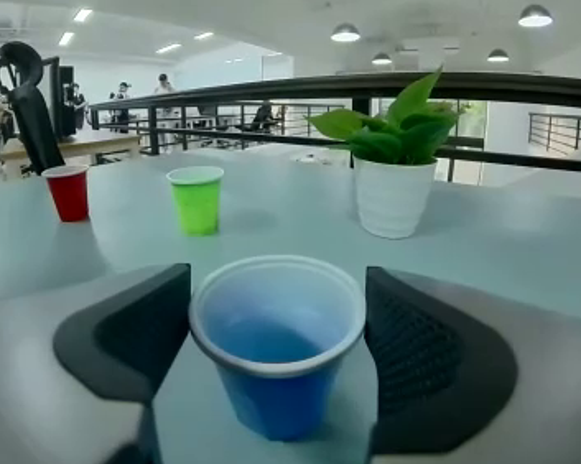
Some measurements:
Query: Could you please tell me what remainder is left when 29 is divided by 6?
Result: Dividing 29 by 6 leaves a remainder of 5.
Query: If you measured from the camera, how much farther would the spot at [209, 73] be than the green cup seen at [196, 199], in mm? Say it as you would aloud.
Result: four thousand two hundred seventy-three millimetres
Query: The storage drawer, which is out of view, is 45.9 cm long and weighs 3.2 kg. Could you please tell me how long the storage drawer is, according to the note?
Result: According to the note, the storage drawer is 45.9 cm long.
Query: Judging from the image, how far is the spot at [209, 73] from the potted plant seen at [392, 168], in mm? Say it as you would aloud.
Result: five thousand seven hundred eighty-four millimetres
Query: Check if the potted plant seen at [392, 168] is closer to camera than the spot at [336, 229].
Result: yes
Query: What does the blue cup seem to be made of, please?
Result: The blue cup seems to be made of plastic.
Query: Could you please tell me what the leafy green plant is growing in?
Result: A white pot
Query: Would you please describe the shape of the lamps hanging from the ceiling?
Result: The hanging lamps are dome-shaped.
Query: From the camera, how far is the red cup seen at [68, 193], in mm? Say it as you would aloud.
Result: two hundred ninety-four millimetres
